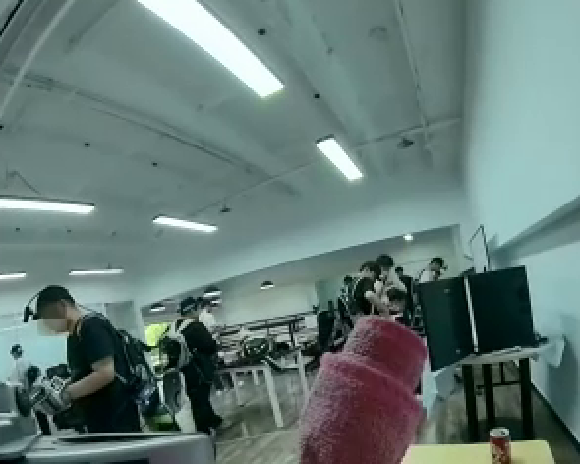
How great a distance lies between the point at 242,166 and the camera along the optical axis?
4.469 metres

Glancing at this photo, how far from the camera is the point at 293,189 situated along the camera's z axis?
5412mm

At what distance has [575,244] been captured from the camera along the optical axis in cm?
122.3

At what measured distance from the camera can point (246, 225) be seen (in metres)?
5.489

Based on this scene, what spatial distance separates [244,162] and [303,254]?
1798mm

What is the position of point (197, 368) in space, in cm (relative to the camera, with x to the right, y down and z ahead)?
(-106.2, 142.5, 298.8)

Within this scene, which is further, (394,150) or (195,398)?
(394,150)

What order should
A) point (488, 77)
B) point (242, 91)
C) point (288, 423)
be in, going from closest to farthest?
point (488, 77), point (288, 423), point (242, 91)

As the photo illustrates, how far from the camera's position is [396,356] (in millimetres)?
89

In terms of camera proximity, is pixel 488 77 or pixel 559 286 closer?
pixel 559 286

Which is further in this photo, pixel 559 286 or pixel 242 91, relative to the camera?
pixel 242 91

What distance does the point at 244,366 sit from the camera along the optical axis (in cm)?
289.1

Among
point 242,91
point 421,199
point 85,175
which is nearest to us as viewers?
point 242,91

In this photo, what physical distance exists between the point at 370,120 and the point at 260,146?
1.421m

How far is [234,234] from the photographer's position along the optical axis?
5.490m

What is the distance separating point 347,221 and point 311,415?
5084 millimetres

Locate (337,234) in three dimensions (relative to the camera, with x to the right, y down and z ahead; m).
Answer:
(0.790, 0.034, 5.080)

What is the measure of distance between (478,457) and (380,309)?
202.5 centimetres

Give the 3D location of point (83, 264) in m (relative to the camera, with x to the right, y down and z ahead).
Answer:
(-4.134, 0.405, 5.571)

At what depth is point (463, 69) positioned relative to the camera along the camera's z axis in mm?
2563

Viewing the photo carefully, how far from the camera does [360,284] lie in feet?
8.694

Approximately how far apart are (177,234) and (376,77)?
14.225ft

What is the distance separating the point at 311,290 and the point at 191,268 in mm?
2272
